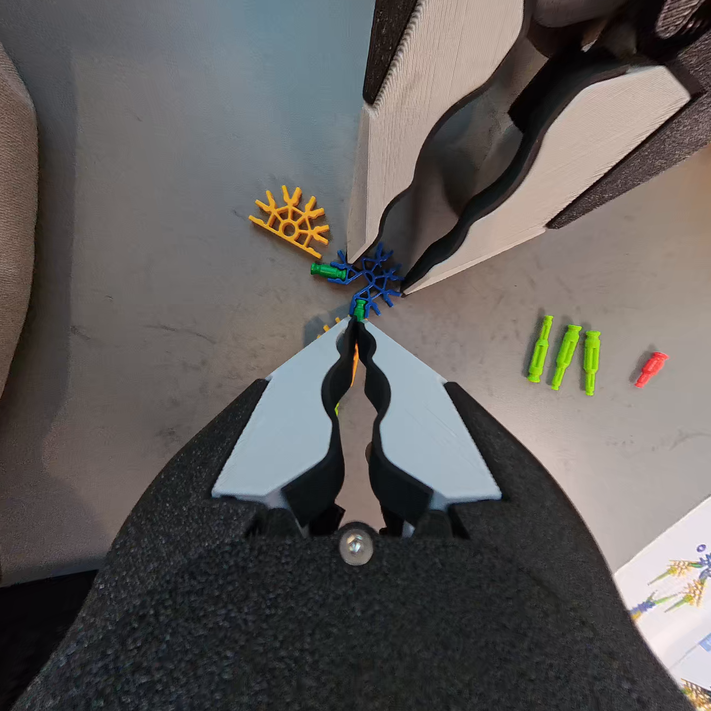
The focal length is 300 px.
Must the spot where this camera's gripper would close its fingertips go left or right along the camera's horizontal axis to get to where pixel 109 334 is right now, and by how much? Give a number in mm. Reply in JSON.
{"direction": "left", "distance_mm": 129}

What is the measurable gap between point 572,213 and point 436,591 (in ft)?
0.38

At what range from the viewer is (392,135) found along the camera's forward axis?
0.09 metres

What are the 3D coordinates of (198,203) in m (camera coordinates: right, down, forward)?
(-0.076, -0.073, 0.144)

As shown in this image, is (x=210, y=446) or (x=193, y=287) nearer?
(x=210, y=446)

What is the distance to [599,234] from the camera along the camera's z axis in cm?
15.4

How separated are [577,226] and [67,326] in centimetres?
26.8

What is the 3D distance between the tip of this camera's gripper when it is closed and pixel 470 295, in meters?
0.06

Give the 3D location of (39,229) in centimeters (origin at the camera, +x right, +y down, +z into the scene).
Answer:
(-15.2, -6.0, 14.3)

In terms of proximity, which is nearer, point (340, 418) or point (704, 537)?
point (340, 418)

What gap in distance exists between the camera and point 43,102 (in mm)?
131

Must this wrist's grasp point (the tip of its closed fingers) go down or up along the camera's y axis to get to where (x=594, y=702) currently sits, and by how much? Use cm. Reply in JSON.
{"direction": "down", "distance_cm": 5.8}

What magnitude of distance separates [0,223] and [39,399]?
9.3 centimetres

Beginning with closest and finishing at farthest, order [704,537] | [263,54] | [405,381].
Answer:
1. [405,381]
2. [263,54]
3. [704,537]

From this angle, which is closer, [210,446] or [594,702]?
[594,702]

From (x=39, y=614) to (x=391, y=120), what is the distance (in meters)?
0.31

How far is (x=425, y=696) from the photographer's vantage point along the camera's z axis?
0.123ft

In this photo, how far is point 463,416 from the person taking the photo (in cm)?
8.3

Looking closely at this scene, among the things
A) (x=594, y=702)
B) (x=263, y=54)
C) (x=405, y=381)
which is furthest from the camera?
(x=263, y=54)

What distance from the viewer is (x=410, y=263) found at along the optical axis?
0.15m

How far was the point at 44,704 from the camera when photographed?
0.04 metres

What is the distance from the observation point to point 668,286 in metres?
0.16

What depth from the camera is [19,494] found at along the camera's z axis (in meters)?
0.18

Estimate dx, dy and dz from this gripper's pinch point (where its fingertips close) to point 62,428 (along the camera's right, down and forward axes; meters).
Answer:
(-0.164, 0.055, 0.015)

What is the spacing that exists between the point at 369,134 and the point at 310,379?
3.07 inches

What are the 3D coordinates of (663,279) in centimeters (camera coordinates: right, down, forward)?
(16.6, -4.1, 16.1)

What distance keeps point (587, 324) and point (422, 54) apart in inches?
6.09
